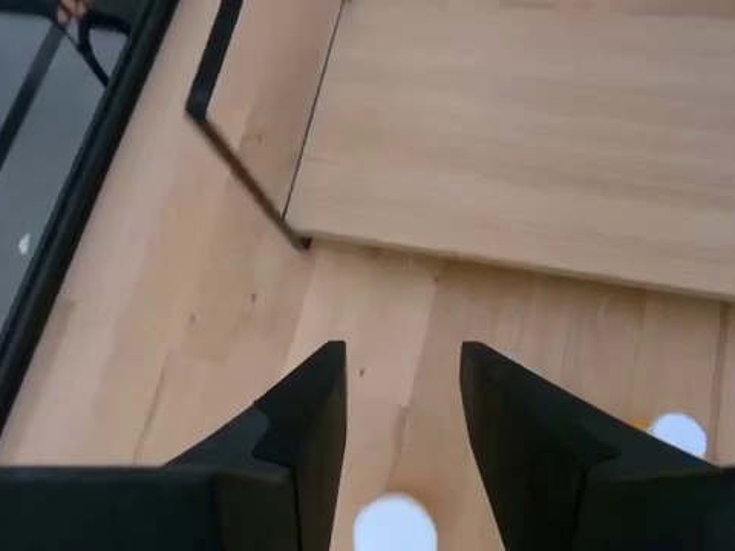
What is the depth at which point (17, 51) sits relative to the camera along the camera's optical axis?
1647 mm

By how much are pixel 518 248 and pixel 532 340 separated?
0.230 feet

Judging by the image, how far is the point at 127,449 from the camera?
0.36m

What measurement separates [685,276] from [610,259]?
0.04 metres

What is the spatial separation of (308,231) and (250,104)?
0.16 m

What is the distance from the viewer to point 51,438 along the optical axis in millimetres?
373

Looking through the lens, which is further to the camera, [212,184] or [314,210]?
[212,184]

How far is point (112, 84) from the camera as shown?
437mm

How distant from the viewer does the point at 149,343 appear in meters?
0.38

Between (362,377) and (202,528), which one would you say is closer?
(202,528)

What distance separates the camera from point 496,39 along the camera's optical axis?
366mm

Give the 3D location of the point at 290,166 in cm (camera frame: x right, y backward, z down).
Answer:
(-6.4, -41.0, -9.1)

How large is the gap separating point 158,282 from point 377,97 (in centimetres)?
22.6

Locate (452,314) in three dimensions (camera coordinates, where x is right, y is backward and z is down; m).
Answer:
(0.061, -0.358, 0.028)

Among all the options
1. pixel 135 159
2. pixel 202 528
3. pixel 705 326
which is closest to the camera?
pixel 202 528

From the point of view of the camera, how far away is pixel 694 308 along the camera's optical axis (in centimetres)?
33.8

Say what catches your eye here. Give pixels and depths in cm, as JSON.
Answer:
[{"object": "cap", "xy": [395, 525], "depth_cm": 26.5}]

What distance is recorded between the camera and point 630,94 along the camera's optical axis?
33.9 centimetres
